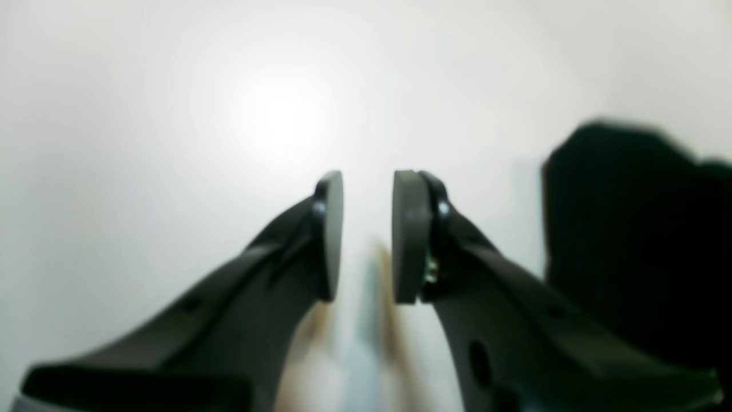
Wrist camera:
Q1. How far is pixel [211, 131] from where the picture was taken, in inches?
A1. Approximately 5.9 inches.

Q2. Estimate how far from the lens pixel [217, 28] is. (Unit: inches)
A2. Approximately 6.2 inches.

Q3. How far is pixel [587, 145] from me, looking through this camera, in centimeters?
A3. Approximately 18.4 centimeters.

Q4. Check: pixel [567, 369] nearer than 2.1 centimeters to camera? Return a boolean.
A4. False

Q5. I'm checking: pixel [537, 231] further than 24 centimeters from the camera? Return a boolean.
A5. False

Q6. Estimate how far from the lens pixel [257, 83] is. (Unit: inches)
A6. Approximately 6.2 inches.

